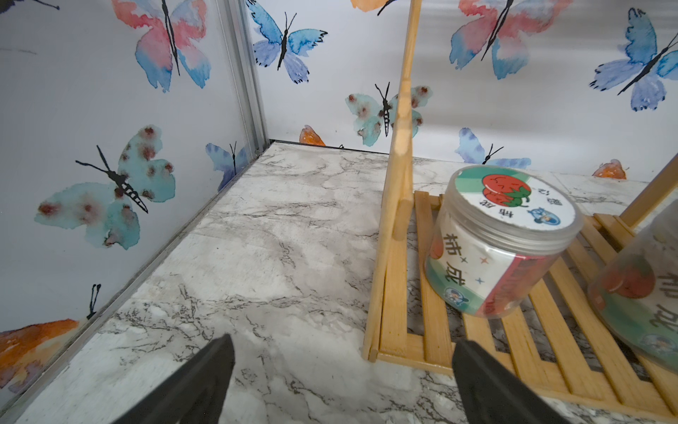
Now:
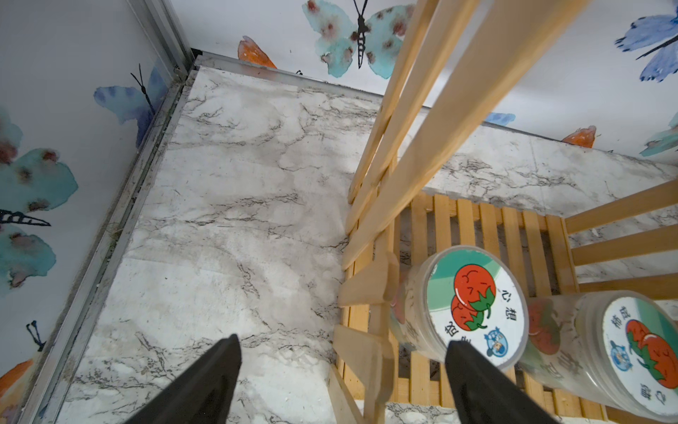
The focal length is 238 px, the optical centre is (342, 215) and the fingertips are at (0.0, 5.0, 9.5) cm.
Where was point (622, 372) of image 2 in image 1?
out of view
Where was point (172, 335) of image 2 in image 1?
[209, 289]
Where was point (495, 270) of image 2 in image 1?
[524, 178]
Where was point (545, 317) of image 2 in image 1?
[624, 261]
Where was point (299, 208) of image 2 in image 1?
[338, 210]
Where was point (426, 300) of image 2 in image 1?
[456, 188]
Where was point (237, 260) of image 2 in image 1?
[279, 240]
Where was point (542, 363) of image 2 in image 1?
[650, 315]
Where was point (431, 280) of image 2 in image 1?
[457, 178]
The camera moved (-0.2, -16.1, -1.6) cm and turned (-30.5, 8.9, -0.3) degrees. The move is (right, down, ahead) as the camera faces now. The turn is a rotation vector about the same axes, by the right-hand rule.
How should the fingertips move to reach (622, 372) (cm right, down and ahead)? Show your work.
Same point in image 1: out of view, so can't triangulate
Depth ~ 16.7 cm
Right of the camera ~ 19.8 cm
Down from the camera ~ 10.3 cm
Offset = (right, down, depth) - fingertips = (19.8, 10.3, 16.7) - (0.0, 5.0, 9.5) = (19.8, 5.3, 7.2) cm
Would closing now pinch that exact spot? no
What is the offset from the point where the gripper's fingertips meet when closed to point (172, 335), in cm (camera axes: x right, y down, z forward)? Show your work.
Same point in image 1: (209, 289)
Lens distortion: small
With the camera's turn undone = (209, 289) rotated by (30.5, -8.9, 0.3) degrees = (158, 159)
Shift in y = 159 - 335 = -176 px
Pixels from centre = 159 - 215 = -56 px
Depth = (focal length * move down - pixels from centre * move ahead) / shift = (238 * (-16.1) - (-56) * (-1.6)) / (-176) = (-3831.8 - 89.6) / (-176) = -3921.4 / (-176) = 22.3 cm
Right of the camera ~ -16.0 cm
Down from the camera ~ 10.5 cm
Offset = (right, down, depth) - fingertips = (-16.0, 10.5, 22.3) - (0.0, 5.0, 9.5) = (-16.0, 5.5, 12.8) cm
Would closing now pinch that exact spot? no
